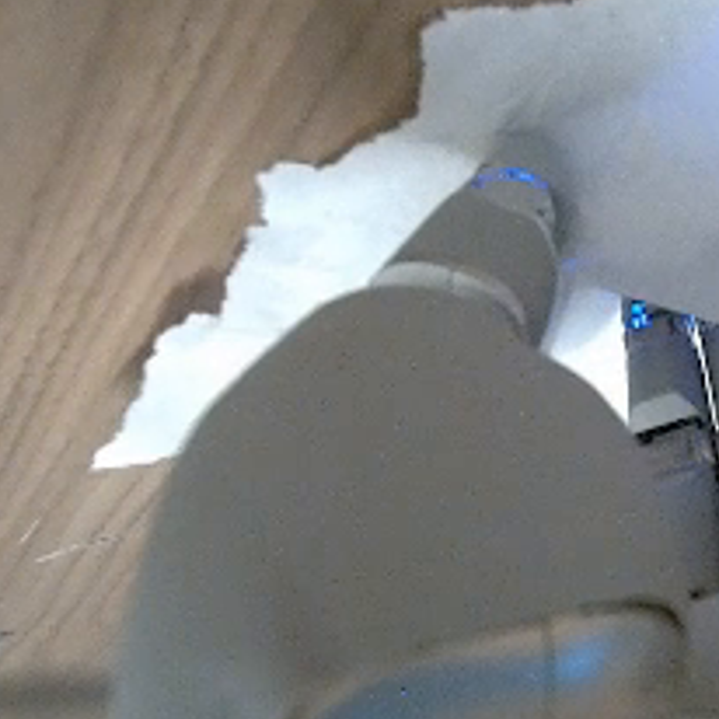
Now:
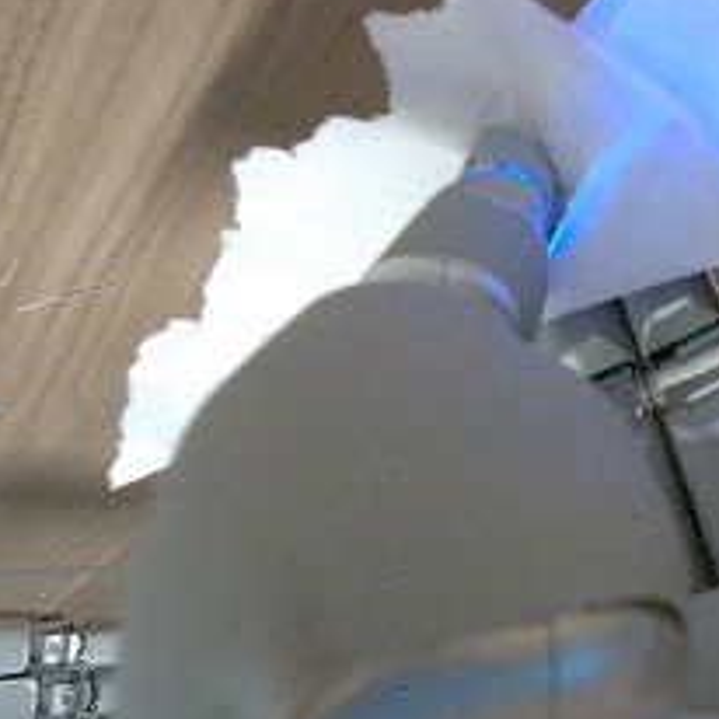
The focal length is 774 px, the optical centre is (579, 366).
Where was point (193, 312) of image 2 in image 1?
hidden
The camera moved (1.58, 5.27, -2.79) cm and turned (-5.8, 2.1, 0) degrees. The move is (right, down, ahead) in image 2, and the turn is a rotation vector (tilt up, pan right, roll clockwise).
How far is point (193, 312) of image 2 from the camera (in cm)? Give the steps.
Same point in image 1: hidden, so can't triangulate
Depth ≈ 30.7 cm
